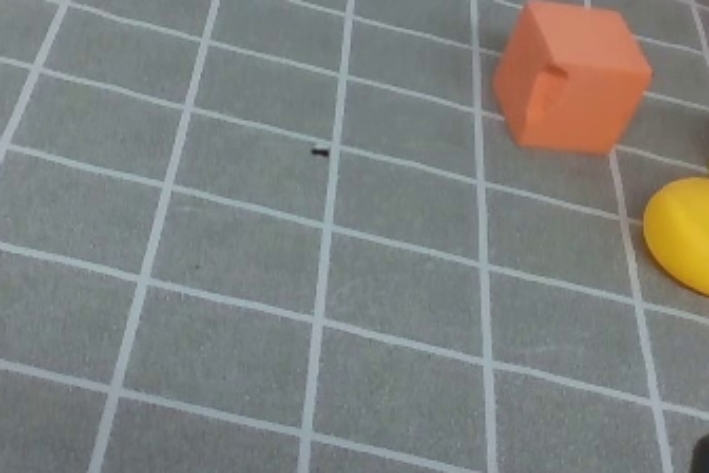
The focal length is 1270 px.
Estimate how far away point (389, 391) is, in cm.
34.7
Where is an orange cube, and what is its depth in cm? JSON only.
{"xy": [572, 79], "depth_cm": 43.2}
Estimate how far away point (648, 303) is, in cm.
40.1
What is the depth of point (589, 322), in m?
0.388
